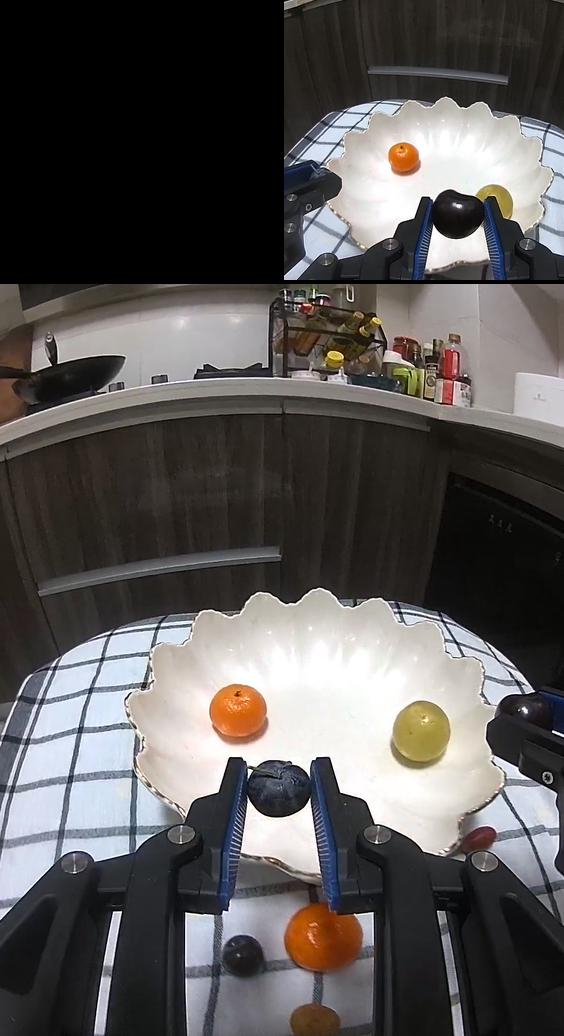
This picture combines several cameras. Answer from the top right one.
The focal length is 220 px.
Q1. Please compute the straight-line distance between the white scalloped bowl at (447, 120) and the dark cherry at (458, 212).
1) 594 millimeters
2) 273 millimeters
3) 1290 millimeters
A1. 2)

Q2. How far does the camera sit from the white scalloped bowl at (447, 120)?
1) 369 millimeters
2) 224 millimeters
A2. 1)

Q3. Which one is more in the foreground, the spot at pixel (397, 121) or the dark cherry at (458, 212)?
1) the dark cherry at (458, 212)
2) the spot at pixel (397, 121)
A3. 1)

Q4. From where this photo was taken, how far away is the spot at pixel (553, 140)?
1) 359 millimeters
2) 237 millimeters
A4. 1)

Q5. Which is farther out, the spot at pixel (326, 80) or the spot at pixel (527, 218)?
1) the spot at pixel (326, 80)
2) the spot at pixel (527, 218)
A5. 1)

